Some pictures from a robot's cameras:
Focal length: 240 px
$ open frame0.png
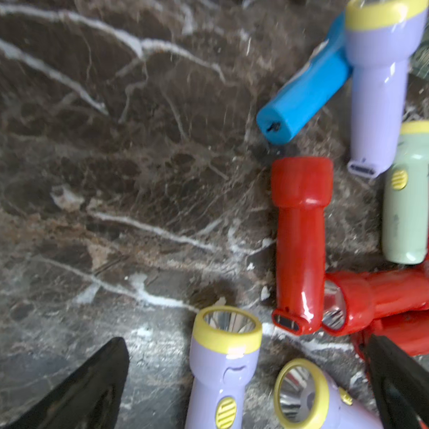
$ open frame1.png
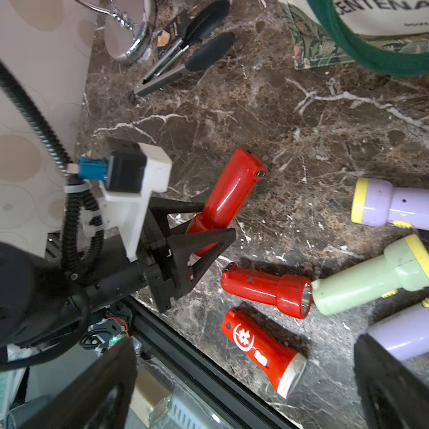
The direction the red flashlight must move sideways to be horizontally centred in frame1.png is left.
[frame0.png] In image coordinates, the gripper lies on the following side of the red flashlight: left.
